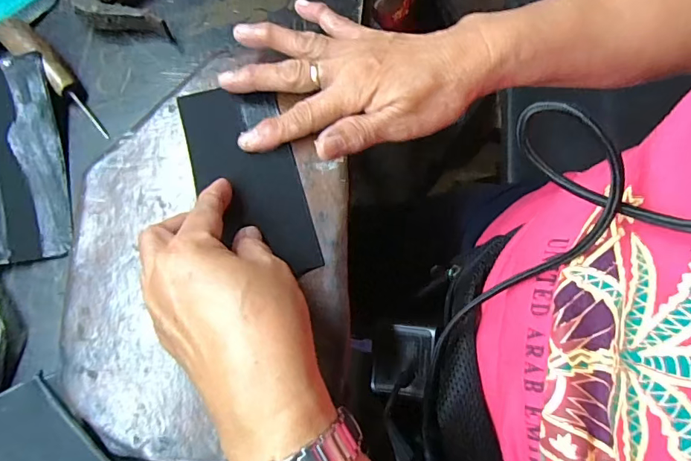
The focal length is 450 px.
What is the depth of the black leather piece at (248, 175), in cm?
29.9
